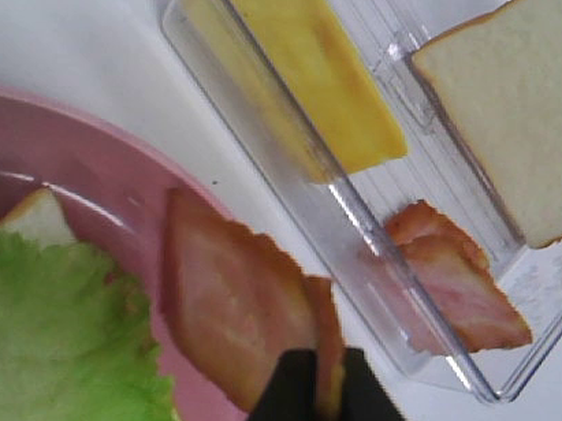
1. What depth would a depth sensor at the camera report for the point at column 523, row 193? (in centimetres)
30.2 cm
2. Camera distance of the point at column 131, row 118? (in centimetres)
24.3 cm
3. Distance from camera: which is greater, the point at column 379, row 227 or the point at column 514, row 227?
the point at column 514, row 227
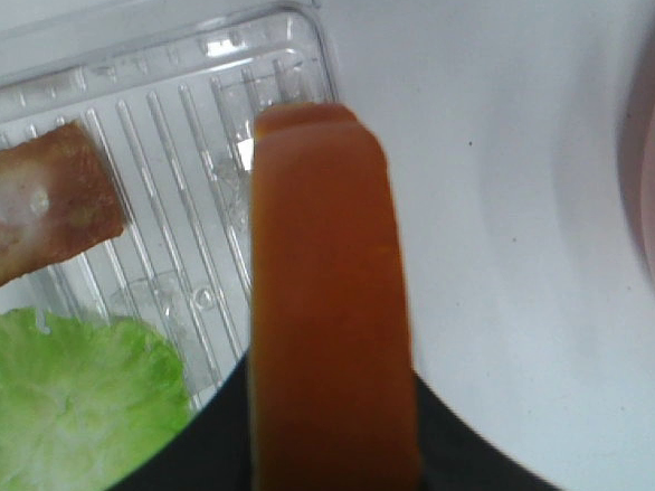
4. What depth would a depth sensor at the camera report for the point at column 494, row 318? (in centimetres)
21.2 cm
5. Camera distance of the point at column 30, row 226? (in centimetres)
19.5 cm
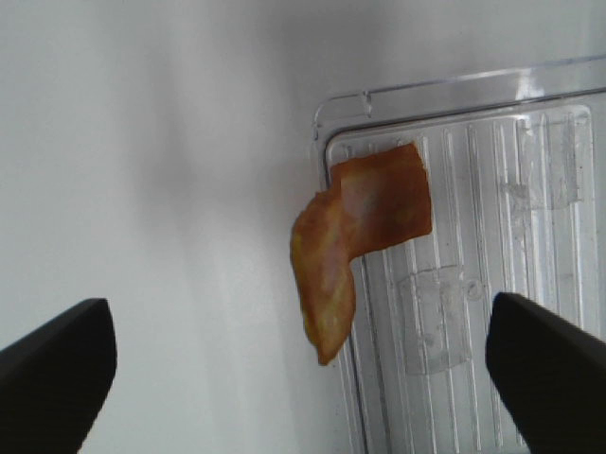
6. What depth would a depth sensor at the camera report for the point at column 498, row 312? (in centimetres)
11.6 cm
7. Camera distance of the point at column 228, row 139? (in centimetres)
21.1 cm
